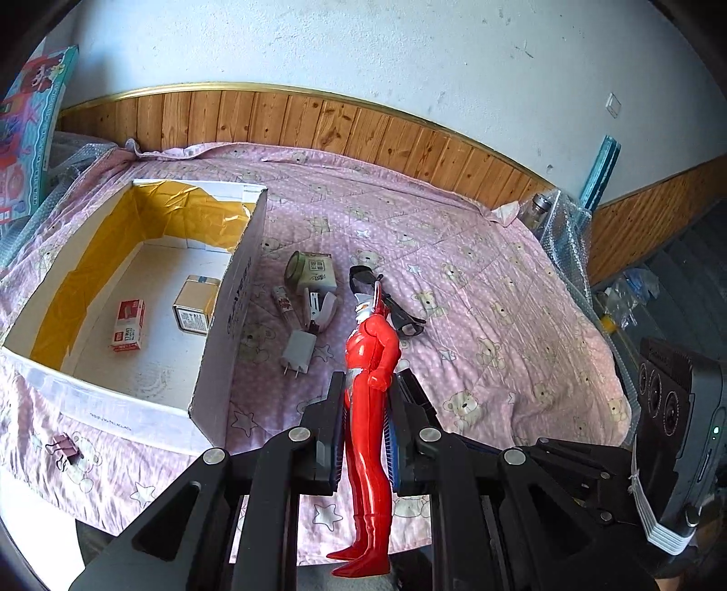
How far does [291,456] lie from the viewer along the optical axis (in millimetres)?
69

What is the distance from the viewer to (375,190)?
2.334 ft

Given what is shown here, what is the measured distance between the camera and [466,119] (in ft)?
2.101

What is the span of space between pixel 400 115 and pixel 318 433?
78.8 cm

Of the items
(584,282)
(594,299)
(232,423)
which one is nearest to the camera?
(232,423)

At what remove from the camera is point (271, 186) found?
22.55 inches

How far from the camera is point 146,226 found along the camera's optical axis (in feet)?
1.080

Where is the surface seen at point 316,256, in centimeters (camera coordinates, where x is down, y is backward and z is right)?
(-7.8, -41.0, -6.9)

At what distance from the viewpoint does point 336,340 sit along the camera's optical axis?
346 mm

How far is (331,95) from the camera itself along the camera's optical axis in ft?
1.842

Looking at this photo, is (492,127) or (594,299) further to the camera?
(594,299)

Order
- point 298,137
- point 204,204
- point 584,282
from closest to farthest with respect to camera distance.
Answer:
1. point 204,204
2. point 298,137
3. point 584,282

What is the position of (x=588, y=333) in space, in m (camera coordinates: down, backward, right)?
(0.065, -0.548, 0.581)

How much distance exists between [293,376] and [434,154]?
29.04 inches

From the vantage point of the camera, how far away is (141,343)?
251 millimetres

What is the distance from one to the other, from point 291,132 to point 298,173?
0.410 ft

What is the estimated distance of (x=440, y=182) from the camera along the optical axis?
0.791 metres

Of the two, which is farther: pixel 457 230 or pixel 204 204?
pixel 457 230

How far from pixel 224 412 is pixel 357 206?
52.9 cm

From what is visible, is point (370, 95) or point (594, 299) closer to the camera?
point (370, 95)

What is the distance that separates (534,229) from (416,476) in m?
0.972

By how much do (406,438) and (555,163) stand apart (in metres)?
1.122

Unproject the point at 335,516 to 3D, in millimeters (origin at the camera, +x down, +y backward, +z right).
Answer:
(189, -201, -26)
